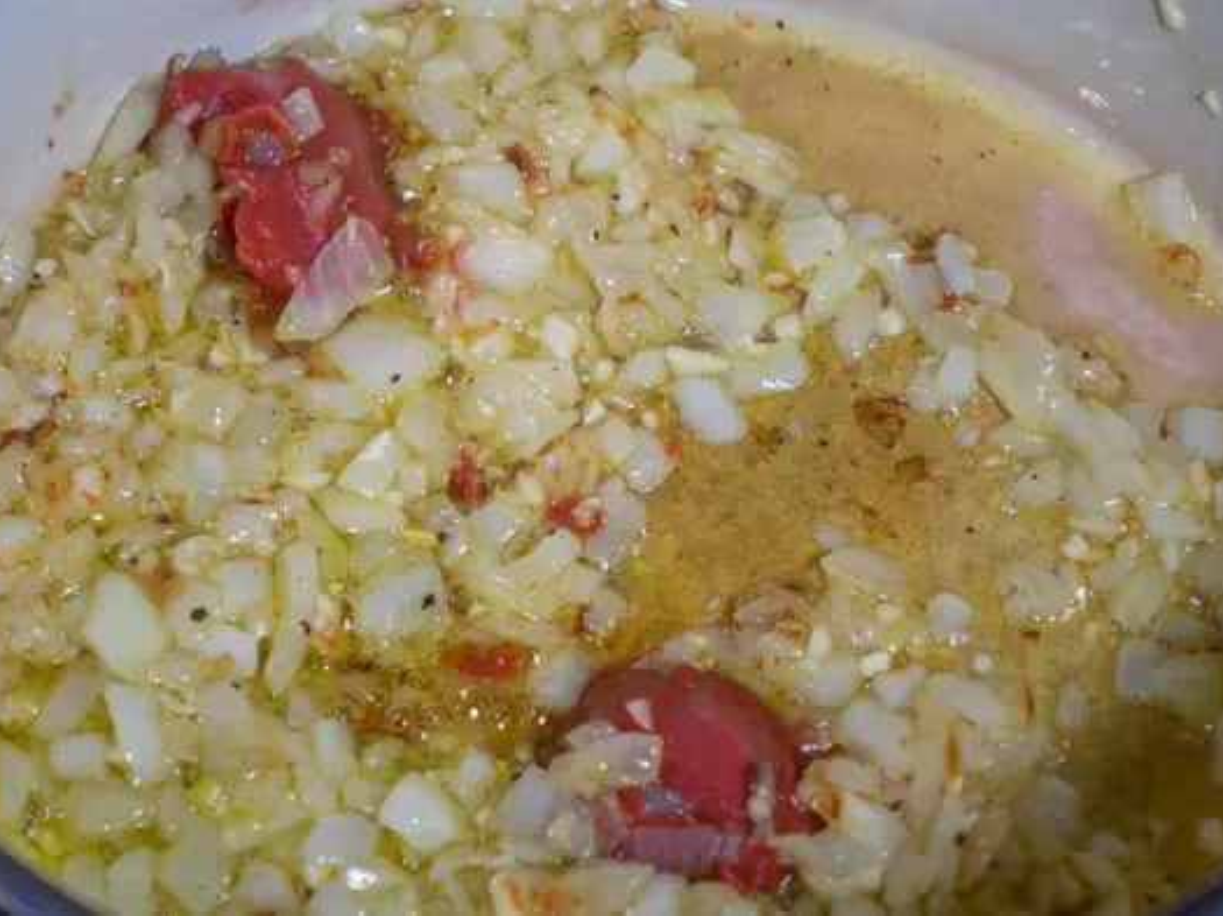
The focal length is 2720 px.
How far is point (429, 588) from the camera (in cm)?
40.4
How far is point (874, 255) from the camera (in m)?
0.439
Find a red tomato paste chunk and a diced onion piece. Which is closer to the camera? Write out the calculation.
Red tomato paste chunk: at (702, 774), depth ≈ 38.0 cm
Diced onion piece: at (336, 283), depth ≈ 42.0 cm
Compare the depths: 38.0 < 42.0
Answer: red tomato paste chunk
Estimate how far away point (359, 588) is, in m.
0.404
